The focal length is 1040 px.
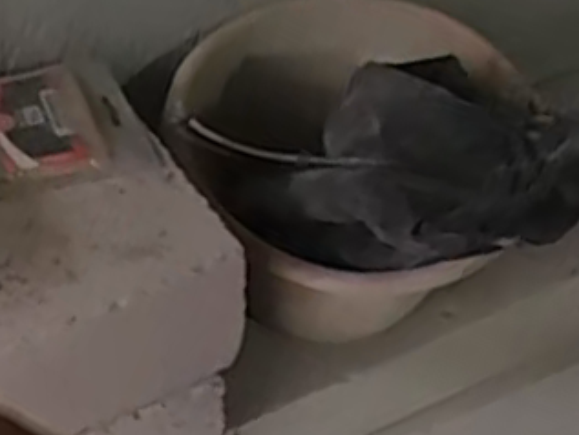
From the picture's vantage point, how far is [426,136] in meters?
0.623

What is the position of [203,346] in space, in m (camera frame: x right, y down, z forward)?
(-0.050, 0.075, 0.597)

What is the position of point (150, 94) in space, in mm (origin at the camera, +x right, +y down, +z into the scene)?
(-102, -91, 763)

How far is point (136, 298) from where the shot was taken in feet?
1.784

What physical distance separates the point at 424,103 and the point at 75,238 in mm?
227

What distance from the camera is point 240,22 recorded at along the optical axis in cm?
74.2

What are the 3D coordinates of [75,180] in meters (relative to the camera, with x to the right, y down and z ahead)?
(-0.124, -0.022, 0.592)

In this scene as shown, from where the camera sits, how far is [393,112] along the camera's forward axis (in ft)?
2.114

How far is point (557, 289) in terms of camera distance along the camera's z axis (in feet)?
2.802

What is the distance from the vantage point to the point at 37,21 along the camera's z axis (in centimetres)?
67.2

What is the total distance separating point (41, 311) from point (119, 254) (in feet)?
0.179

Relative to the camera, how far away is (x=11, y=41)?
67.3 centimetres

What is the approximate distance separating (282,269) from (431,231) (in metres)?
0.157

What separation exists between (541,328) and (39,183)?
469 mm

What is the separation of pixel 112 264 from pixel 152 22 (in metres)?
0.228

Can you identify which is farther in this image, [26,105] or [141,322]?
[26,105]

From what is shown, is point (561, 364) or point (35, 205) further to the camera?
point (561, 364)

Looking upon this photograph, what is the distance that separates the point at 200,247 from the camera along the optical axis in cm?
56.9

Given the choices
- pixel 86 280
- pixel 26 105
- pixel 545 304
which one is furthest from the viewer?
pixel 545 304

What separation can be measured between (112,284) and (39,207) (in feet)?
0.227

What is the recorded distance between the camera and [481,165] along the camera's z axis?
58.0 cm

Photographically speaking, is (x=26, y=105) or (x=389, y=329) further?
(x=389, y=329)

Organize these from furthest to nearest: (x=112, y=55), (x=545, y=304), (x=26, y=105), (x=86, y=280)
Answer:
(x=545, y=304)
(x=112, y=55)
(x=26, y=105)
(x=86, y=280)
